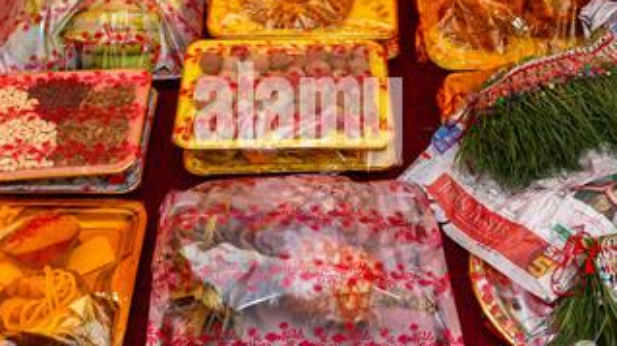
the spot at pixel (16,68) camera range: 223 centimetres
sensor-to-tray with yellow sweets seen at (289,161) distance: 207 centimetres
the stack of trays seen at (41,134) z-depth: 207 centimetres
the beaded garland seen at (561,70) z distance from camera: 197 centimetres
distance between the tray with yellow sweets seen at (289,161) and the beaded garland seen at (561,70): 48 centimetres
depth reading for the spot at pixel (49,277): 187 centimetres
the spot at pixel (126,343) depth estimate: 185 centimetres
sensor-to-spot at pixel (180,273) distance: 188 centimetres
